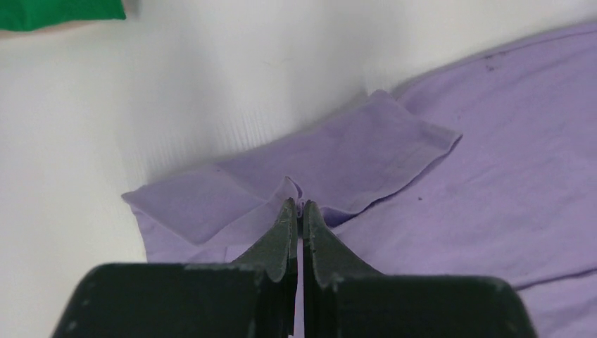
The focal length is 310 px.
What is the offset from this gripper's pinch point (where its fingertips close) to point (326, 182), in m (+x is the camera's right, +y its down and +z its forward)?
(0.021, -0.008, 0.121)

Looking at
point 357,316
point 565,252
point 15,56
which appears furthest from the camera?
point 565,252

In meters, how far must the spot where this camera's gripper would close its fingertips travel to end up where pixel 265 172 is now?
0.13

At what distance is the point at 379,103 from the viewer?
25.8cm

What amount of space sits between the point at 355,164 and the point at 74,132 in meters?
0.25

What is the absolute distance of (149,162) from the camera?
0.903 ft

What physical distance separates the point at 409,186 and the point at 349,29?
148 millimetres

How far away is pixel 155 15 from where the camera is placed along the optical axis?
0.833 feet

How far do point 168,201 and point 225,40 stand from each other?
147 millimetres

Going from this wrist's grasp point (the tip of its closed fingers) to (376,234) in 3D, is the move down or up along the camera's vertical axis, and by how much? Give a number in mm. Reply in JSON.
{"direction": "down", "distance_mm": 42}

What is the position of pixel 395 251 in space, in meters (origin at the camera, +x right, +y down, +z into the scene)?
(0.088, 0.076, 0.291)

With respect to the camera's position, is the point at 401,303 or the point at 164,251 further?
the point at 164,251

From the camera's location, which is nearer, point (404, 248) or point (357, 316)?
point (357, 316)

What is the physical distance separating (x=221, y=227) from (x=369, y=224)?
135mm

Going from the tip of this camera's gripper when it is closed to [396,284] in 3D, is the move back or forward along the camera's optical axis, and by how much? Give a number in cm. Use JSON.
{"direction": "back", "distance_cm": 11.6}

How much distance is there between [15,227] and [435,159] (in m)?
0.39

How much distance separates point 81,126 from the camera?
0.27m

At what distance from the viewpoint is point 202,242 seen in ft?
0.87

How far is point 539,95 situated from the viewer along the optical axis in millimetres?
267

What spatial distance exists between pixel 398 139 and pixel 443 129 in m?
0.04

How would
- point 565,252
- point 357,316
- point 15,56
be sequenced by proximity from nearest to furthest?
point 357,316 → point 15,56 → point 565,252

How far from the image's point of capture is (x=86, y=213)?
0.928 ft

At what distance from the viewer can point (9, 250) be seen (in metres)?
0.29

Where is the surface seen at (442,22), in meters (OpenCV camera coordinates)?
(0.118, -0.128, 0.256)

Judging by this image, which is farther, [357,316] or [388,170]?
[388,170]

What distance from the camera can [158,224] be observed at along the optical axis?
0.28 metres

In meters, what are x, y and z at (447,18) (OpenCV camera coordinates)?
(0.122, -0.130, 0.256)
